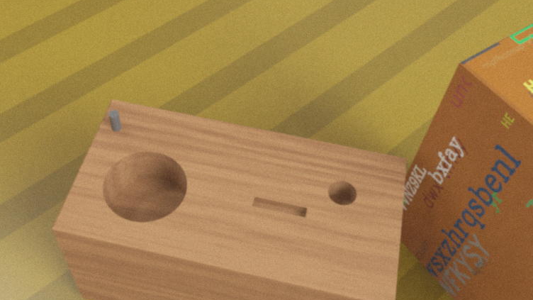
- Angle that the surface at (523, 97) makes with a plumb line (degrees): 90°
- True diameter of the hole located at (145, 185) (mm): 32 millimetres
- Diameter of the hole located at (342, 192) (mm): 11 millimetres
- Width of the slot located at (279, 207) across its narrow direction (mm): 4 millimetres
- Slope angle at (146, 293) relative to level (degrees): 90°
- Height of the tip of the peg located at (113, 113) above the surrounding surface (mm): 9 millimetres
